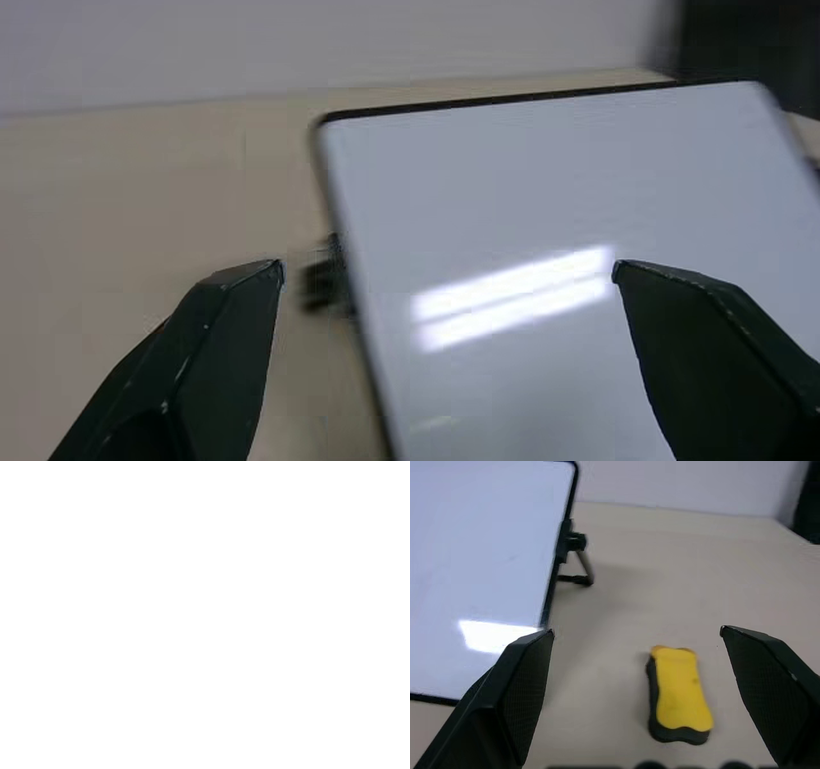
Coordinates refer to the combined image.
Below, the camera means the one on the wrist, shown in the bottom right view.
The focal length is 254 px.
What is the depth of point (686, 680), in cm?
21.0
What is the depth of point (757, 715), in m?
0.08
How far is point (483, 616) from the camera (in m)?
0.18
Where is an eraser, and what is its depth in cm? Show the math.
Position in the image: (679, 695)
Endpoints: (678, 648), (681, 741)
Size in pixels = sqrt((681 - 678)^2 + (741 - 648)^2) = 93 px
Physical size: about 7.8 cm
Distance from the camera = focal length * physical size / size in pixels = 254 * 7.8 / 93 = 21.3 cm
